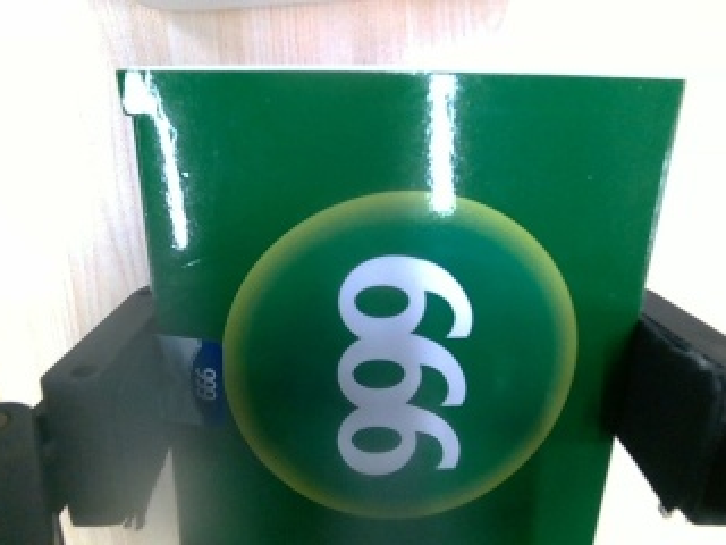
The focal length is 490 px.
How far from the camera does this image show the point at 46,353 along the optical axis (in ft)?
0.702

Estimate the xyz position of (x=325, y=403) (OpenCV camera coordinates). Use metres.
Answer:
(-0.006, 0.021, 0.078)

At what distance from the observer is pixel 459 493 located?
0.083m

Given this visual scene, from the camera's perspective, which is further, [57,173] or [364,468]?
[57,173]

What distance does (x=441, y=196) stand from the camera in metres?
0.071

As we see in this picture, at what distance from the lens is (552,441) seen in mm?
83

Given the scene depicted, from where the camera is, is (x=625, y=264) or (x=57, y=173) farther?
(x=57, y=173)

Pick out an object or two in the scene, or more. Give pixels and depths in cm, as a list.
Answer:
- green box (395, 228): 7.2 cm

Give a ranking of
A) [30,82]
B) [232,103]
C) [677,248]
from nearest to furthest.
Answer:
[232,103], [30,82], [677,248]

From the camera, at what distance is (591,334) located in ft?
0.258

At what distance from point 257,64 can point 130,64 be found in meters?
0.049

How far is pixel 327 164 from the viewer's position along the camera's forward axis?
70 millimetres

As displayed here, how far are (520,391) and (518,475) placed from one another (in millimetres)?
16

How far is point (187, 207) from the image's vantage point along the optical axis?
71 mm

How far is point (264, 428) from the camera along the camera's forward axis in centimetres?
8.0

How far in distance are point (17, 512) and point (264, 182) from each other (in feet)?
0.158

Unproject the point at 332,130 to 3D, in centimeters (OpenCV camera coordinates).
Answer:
(-0.4, -2.0, 6.8)

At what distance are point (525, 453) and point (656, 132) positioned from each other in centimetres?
5.3
